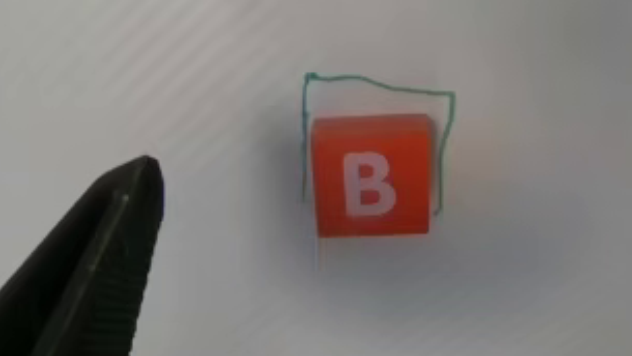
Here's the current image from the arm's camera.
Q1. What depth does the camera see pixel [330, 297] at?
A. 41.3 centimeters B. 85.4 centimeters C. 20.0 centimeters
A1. C

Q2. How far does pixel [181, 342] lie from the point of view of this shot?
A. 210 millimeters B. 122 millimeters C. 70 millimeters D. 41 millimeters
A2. A

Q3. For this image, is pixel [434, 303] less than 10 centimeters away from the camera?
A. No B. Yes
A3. A

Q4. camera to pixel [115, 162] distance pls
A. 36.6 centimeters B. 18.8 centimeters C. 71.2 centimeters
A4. B

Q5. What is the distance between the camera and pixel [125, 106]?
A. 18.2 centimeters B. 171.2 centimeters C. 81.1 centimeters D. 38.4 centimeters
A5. A

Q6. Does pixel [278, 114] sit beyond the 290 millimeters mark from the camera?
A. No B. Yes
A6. A

